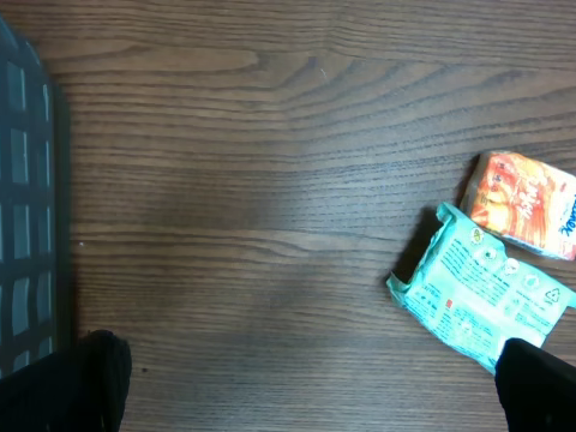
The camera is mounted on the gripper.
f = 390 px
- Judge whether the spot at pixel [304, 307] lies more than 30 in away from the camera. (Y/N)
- N
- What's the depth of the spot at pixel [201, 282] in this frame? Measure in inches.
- 10.6 in
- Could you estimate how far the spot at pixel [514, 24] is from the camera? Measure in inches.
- 10.5 in
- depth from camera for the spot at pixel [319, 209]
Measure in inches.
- 10.5 in
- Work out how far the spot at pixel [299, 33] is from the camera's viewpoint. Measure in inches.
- 10.6 in
